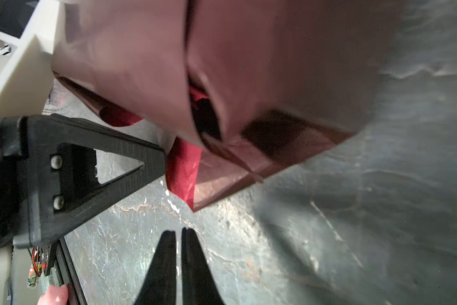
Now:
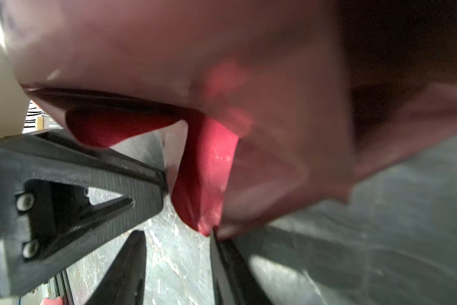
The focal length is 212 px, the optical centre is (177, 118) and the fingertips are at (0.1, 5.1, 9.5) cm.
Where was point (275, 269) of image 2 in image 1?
[285, 208]
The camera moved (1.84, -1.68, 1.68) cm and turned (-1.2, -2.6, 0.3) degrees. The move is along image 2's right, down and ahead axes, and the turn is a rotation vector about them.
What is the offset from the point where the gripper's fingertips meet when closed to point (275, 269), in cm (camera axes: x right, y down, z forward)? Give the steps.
Same point in image 1: (285, 208)
Lens distortion: small
Without the rotation = (285, 208) rotated by (1.2, 2.6, -0.3) degrees = (297, 204)
Parallax in y = 204 − 269 = -65 px
Pixels from centre = 204 − 118 = 86 px
Depth = (focal length × move down − pixels from centre × move ahead) ÷ parallax = (212 × (-1.68) − 86 × 1.68) ÷ (-65) = (-356.16 − 144.48) ÷ (-65) = -500.64 ÷ (-65) = 7.7 cm
Right of the camera ≈ 3.5 cm
Down from the camera ≈ 5.1 cm
From the fingertips = (right, down, depth) − fingertips = (3.5, 5.1, 7.7) − (0.1, 5.1, 9.5) = (3.4, 0.0, -1.8) cm
Would closing now pinch that exact spot? maybe
